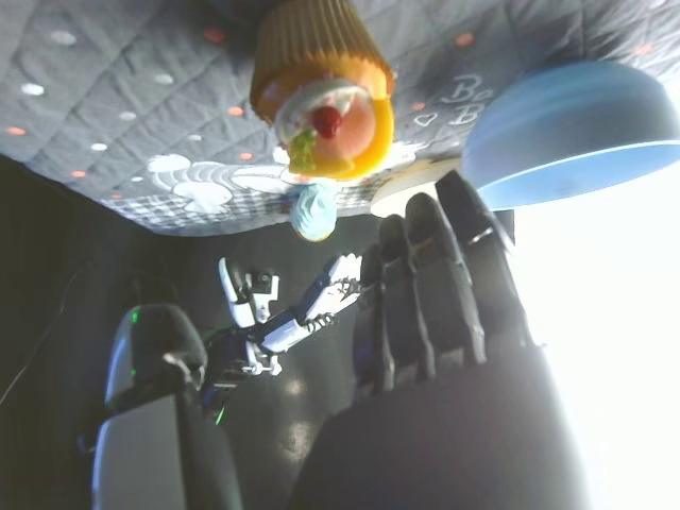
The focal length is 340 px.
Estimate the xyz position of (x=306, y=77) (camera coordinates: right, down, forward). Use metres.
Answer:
(-0.023, -0.075, 0.136)

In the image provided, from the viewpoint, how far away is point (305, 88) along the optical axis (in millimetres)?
137

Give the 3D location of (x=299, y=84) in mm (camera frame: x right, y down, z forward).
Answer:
(-26, -72, 138)

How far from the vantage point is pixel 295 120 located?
142mm

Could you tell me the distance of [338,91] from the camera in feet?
0.448

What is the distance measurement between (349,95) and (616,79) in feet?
0.482

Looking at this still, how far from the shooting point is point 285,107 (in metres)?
0.142

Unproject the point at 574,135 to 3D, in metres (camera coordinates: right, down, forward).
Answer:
(0.108, -0.063, 0.167)

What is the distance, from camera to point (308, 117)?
0.141 meters

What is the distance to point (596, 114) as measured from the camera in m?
0.165

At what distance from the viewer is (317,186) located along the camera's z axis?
37.2cm

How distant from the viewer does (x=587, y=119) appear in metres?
0.166

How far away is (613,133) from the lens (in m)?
0.161
